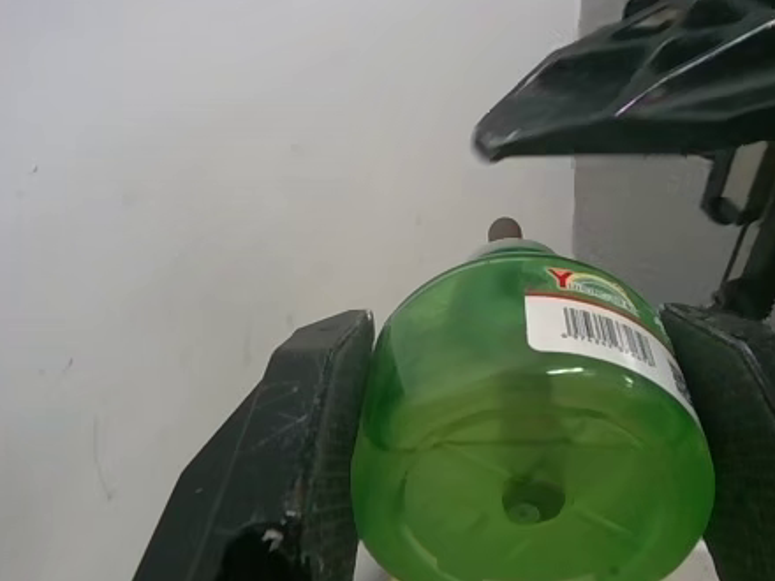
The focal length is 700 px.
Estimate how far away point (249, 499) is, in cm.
6.2
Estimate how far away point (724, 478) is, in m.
0.078
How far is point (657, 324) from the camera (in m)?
0.092
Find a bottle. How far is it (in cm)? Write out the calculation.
Position in the image: (532, 433)
Edge pixels: (360, 427), (701, 427)
Size in the image = 701 - 360 = 341 px
Physical size ~ 3.9 cm
Distance = focal length * physical size / size in the image = 700 * 3.9 / 341 = 8.0 cm
